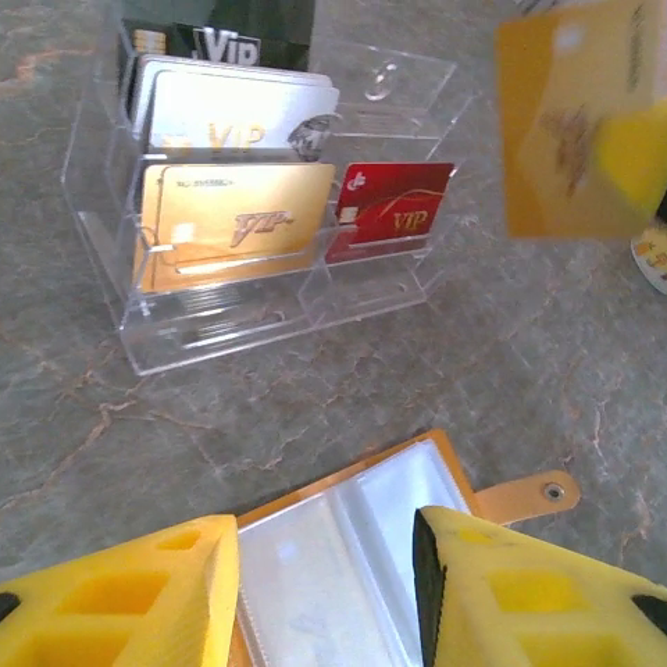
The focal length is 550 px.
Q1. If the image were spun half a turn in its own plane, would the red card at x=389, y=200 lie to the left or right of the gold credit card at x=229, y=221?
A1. left

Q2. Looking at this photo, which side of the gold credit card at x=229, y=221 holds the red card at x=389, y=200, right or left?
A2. right

